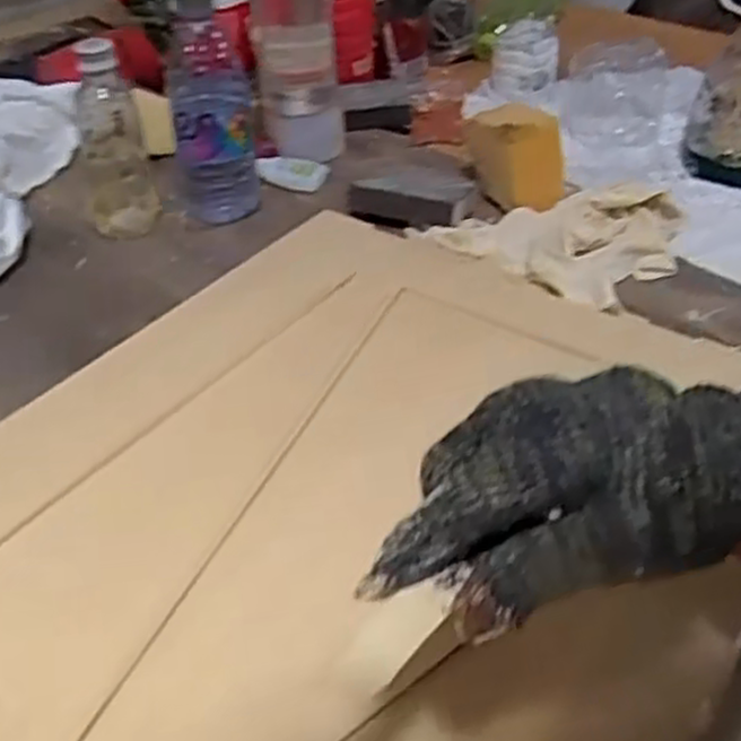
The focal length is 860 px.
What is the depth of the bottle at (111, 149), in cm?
73.5
